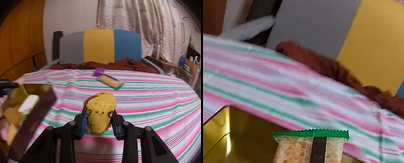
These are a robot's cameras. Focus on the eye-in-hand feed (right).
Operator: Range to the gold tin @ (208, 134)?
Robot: Close to 6.9 inches.
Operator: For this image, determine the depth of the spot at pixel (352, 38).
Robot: Maybe 34.4 inches.
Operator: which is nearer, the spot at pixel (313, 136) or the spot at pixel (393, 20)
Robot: That would be the spot at pixel (313, 136).
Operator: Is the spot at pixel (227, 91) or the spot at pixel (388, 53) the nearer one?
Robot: The spot at pixel (227, 91) is closer to the camera.
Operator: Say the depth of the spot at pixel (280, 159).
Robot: Estimated at 4.3 inches.
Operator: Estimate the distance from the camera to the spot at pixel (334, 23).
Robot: 34.4 inches, roughly.
